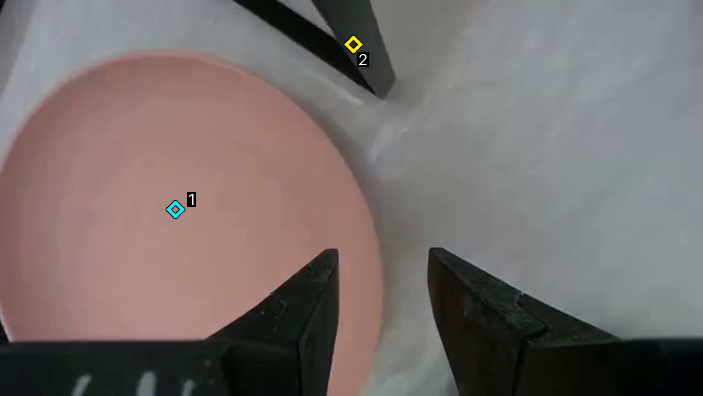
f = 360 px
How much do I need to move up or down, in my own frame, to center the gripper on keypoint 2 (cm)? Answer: 6.4 cm up
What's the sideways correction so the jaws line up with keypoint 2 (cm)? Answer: 1.1 cm to the left
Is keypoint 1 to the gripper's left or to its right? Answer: left
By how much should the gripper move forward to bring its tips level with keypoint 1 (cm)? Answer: 8.9 cm
